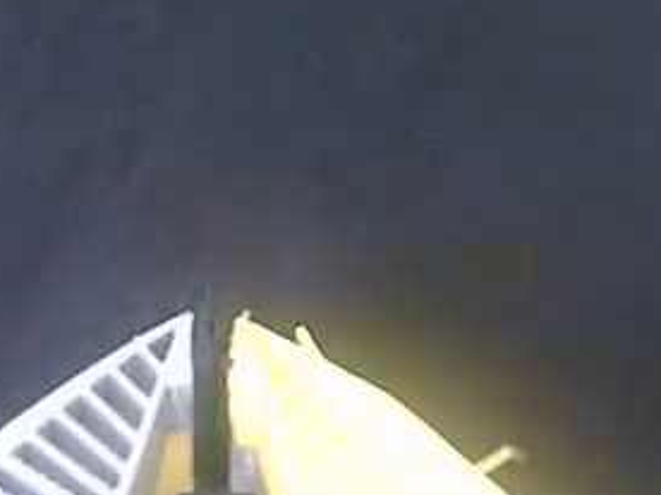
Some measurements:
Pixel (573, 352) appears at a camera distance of 18.2 centimeters.
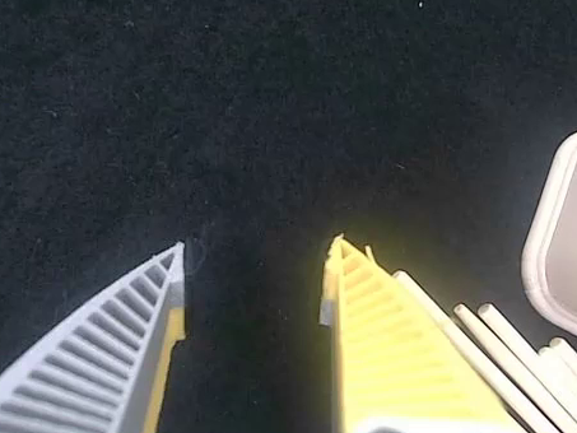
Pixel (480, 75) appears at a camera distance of 20.4 centimeters.
